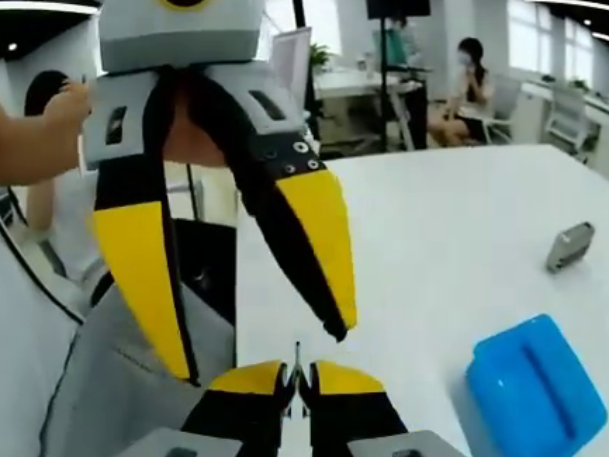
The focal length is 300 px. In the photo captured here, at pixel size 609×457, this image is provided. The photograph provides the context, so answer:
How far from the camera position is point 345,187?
64.8cm

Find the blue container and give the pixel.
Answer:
(537,395)

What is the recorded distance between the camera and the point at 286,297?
40.3cm

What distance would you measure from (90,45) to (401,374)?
562.5 centimetres

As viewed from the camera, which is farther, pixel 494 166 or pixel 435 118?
pixel 435 118

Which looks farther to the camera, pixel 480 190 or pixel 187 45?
pixel 480 190

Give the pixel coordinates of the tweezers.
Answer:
(296, 360)

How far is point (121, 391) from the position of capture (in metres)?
0.214

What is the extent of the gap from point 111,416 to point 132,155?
0.250m

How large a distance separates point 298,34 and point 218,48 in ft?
2.369

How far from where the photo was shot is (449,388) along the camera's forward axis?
0.263m

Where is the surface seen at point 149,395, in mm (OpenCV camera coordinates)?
(-156, 173, 240)

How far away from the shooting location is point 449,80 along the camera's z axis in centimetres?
391.4

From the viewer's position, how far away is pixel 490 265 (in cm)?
40.7

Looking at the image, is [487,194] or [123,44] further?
[487,194]

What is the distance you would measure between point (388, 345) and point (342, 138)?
2.649 meters

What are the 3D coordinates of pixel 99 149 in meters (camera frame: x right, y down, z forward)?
(-0.070, -0.026, 0.081)

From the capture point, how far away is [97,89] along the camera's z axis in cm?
9.6

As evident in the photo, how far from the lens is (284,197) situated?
94 millimetres
